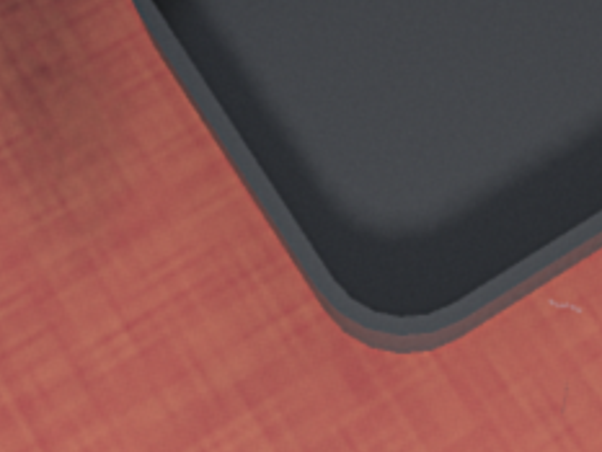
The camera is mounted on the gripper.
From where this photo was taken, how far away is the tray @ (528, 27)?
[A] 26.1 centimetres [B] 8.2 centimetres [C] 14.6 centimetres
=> [A] 26.1 centimetres
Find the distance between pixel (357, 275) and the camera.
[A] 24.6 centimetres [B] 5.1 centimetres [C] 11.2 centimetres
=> [A] 24.6 centimetres
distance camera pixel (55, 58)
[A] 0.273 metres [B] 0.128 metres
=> [A] 0.273 metres
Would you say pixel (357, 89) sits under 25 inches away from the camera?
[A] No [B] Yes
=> [B] Yes
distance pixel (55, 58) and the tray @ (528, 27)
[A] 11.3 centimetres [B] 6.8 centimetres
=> [A] 11.3 centimetres
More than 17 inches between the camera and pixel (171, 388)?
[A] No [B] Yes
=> [A] No
